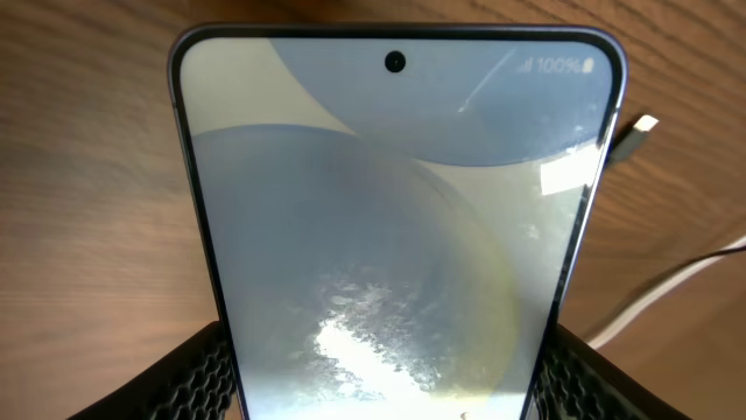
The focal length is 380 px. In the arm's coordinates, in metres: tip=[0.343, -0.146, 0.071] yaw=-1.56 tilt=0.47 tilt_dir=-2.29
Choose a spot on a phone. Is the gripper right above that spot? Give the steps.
Phone: pixel (394, 145)
Where the gripper would land: (370, 344)
Error right in the picture ≈ 0.008 m
Error up in the picture ≈ 0.053 m
Picture right, in the arm's axes = (cos(yaw), sin(yaw)) = (cos(-1.56), sin(-1.56)) = (0.011, -1.000)
Picture up, in the arm's axes = (-sin(yaw), cos(yaw)) = (1.000, 0.011)
Move = error right × picture right + error up × picture up = 0.008 × (0.011, -1.000) + 0.053 × (1.000, 0.011) = (0.053, -0.007) m
Target = tip + move = (0.343, -0.146) + (0.053, -0.007) = (0.396, -0.153) m
Distance to move = √(0.053² + (-0.007)²) = 0.053 m
Lined up (within 0.02 m)? 0.053 ≥ 0.02, so no
